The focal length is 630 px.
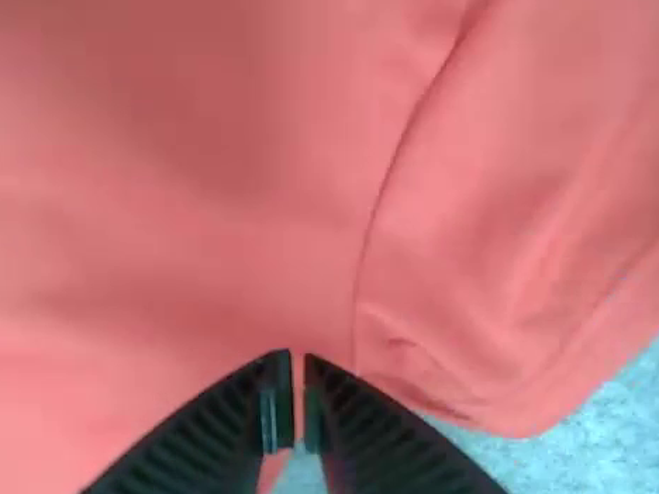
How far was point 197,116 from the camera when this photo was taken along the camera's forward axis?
0.496 ft

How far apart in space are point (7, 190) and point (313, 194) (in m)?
0.075

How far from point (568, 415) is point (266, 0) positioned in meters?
0.141

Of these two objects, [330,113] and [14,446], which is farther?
[14,446]

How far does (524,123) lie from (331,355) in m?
0.079

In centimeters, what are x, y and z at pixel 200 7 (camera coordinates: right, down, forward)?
(-2.9, -5.3, 14.3)

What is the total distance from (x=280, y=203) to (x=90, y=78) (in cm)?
5.2

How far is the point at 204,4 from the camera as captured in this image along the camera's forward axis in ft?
0.468

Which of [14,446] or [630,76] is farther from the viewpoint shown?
[14,446]

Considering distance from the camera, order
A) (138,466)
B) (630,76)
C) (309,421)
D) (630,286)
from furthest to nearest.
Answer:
(630,286), (630,76), (309,421), (138,466)

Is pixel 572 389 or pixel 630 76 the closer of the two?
pixel 630 76

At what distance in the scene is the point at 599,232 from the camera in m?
0.163

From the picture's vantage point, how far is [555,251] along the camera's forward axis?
0.165 metres

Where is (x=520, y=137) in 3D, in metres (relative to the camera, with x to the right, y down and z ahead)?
(0.046, -0.026, 0.153)

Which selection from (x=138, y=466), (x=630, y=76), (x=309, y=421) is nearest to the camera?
(x=138, y=466)

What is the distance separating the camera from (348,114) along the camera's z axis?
0.151 m

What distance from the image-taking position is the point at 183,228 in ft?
0.531

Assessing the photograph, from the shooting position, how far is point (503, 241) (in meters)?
0.164

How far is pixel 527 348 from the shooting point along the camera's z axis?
0.176 meters

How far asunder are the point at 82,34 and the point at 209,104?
0.031 meters

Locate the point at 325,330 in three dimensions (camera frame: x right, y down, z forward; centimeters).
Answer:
(-0.1, 2.3, 17.4)

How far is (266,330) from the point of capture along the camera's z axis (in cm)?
17.3
